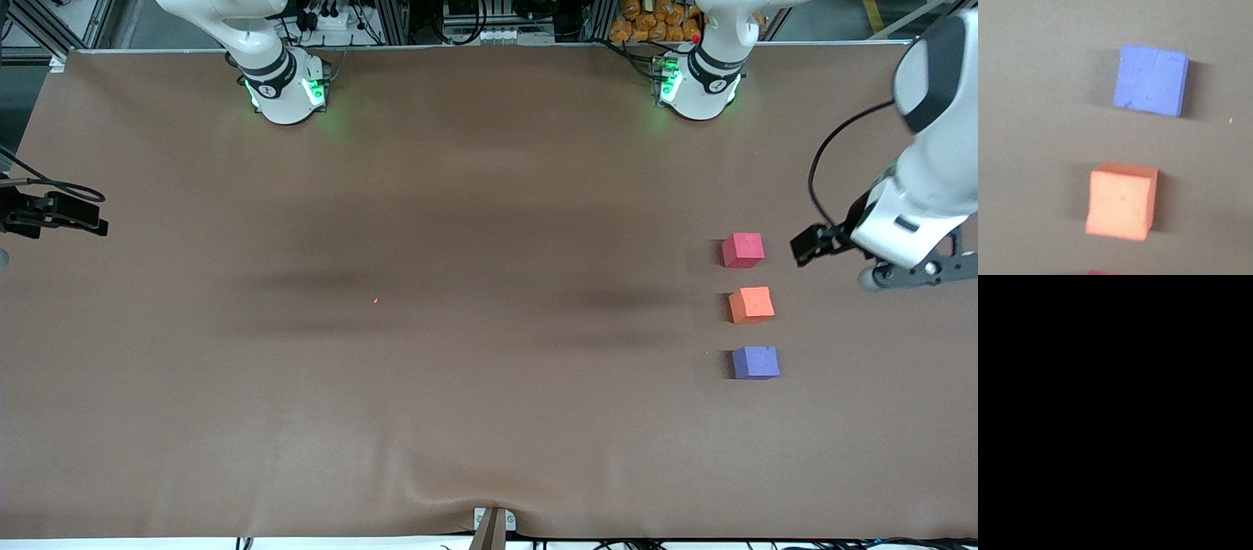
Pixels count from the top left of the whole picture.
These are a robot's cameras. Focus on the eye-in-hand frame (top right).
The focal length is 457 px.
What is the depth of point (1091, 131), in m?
0.496
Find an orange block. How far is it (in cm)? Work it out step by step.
Pixel: (1124, 201)
Opposite edges: (1117, 237), (1125, 165)
Apparent size = √((1125 − 1117)² + (237 − 165)²) = 72 px
Real size ≈ 7.3 cm
Depth = focal length × real size ÷ apparent size = 457 × 7.3 ÷ 72 = 46.3 cm
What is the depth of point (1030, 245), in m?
0.523
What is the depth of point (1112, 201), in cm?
44.2
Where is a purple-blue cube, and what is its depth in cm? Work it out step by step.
Pixel: (1153, 81)
Opposite edges: (1117, 75), (1185, 85)
Apparent size = √((1185 − 1117)² + (85 − 75)²) = 69 px
Real size ≈ 6.4 cm
Depth = focal length × real size ÷ apparent size = 457 × 6.4 ÷ 69 = 42.4 cm
